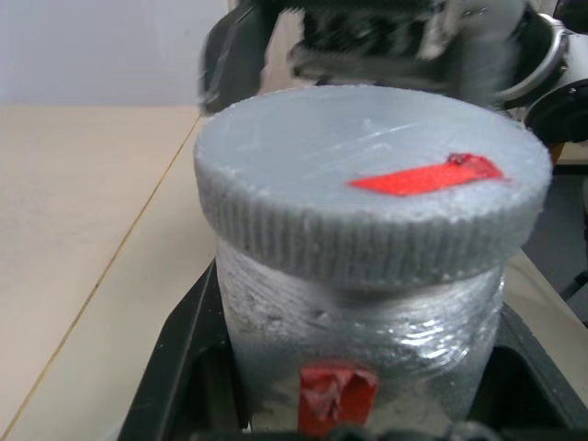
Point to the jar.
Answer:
(363, 359)

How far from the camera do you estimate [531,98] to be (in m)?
0.256

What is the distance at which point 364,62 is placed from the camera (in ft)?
0.434

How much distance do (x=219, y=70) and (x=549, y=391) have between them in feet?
0.347

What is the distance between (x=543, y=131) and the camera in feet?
0.879

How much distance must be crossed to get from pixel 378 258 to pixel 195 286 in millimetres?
40

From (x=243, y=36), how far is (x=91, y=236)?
0.305m

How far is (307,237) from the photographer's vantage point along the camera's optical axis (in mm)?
50

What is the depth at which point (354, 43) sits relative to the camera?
0.433ft

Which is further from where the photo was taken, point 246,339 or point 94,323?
point 94,323

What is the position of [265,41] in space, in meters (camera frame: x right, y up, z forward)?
(-0.010, 0.064, 0.128)

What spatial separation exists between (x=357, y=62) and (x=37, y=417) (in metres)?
0.262

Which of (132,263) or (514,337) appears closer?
(514,337)

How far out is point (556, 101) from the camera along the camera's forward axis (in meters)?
0.253

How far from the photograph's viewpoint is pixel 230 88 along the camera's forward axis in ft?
0.361

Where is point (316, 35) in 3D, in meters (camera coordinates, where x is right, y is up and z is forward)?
(0.008, 0.072, 0.137)

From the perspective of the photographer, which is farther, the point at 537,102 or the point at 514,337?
the point at 537,102

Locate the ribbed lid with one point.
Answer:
(372, 188)

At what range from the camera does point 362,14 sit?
127mm
